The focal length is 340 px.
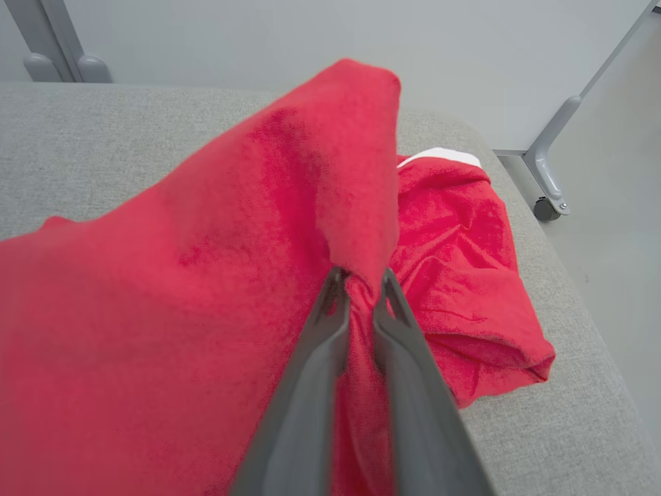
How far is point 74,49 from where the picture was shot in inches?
20.46

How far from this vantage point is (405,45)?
57.9cm

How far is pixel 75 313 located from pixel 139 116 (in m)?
0.208

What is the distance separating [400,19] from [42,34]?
1.783 feet

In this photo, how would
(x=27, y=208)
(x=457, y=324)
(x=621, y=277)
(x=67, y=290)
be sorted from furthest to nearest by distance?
(x=621, y=277)
(x=27, y=208)
(x=457, y=324)
(x=67, y=290)

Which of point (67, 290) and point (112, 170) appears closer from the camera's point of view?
point (67, 290)

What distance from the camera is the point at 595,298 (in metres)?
0.706

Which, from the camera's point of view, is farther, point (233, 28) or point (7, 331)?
point (233, 28)

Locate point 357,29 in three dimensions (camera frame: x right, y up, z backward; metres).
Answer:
(0.043, 0.356, -0.548)

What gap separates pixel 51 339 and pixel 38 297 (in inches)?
0.75

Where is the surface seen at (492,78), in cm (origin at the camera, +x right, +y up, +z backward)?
(32.1, 33.6, -65.3)

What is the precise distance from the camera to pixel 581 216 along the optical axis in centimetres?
84.8

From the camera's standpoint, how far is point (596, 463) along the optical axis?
185 mm

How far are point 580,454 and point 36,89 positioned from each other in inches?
18.96

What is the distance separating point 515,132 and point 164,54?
737 mm

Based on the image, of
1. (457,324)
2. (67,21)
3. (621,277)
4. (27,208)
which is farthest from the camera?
(621,277)

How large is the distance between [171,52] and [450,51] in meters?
0.472

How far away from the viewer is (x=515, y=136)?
0.788m

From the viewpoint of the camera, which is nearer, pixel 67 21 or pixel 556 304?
pixel 556 304

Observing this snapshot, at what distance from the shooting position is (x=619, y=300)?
70.4 centimetres

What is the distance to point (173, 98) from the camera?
31.5 centimetres

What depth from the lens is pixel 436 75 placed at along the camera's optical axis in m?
0.631

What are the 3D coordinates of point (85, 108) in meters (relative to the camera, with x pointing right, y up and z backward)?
(-0.201, 0.114, -0.283)
